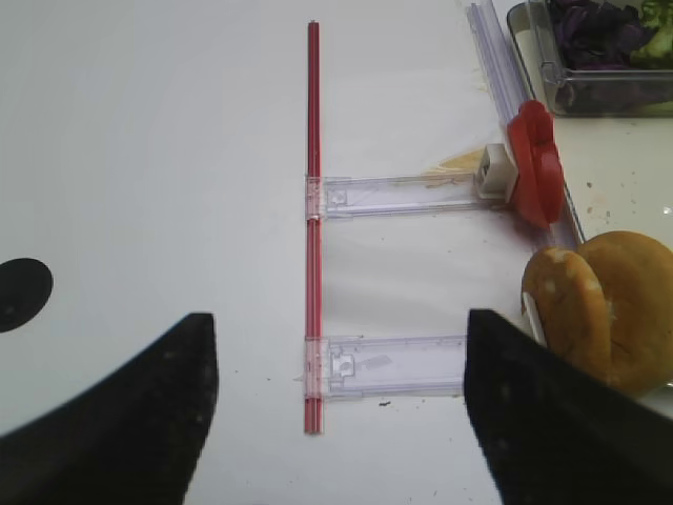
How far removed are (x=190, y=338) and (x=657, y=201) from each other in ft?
1.282

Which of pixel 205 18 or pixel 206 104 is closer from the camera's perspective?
pixel 206 104

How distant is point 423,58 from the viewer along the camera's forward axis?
49.0 centimetres

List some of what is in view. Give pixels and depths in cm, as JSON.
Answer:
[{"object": "bun halves", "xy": [605, 310], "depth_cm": 24.8}]

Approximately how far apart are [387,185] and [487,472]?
213 millimetres

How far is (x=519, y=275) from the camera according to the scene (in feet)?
1.183

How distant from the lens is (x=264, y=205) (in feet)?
1.334

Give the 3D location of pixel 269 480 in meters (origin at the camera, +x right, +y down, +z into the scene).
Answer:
(-0.039, 0.145, 0.299)

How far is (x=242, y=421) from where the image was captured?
31.8 centimetres

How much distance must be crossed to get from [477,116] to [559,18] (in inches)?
4.47

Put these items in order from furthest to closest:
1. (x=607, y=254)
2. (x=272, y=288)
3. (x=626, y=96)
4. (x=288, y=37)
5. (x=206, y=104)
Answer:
(x=288, y=37) > (x=206, y=104) > (x=626, y=96) > (x=272, y=288) > (x=607, y=254)

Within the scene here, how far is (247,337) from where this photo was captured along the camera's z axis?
0.348 meters

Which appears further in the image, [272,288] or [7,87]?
[7,87]

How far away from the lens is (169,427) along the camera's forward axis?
9.1cm

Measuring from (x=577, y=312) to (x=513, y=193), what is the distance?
0.132 m

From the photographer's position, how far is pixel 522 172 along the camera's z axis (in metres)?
0.345

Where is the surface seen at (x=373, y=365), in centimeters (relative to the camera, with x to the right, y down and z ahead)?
(2.3, 8.8, 33.2)

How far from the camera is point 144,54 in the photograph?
20.36 inches
